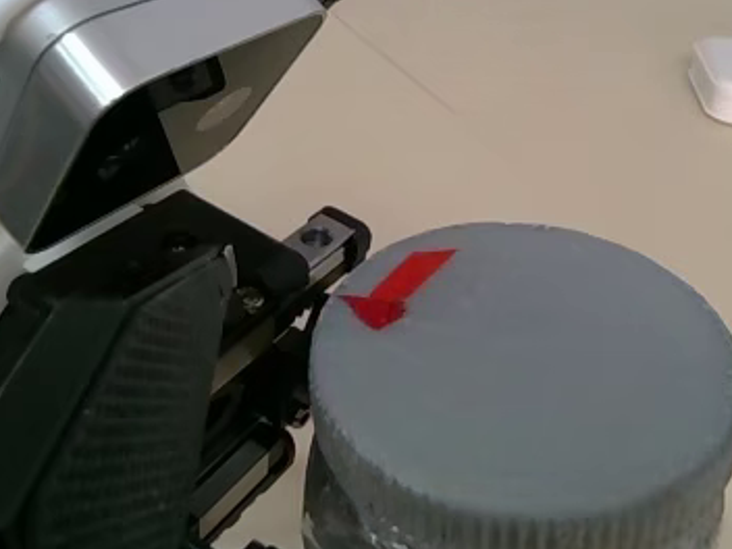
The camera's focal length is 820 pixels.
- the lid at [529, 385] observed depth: 9.7cm.
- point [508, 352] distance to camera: 10.1cm.
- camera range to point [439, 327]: 10.5cm.
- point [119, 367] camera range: 7.3cm.
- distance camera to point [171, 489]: 8.6cm.
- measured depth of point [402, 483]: 8.9cm.
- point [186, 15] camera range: 10.4cm.
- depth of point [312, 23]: 11.8cm.
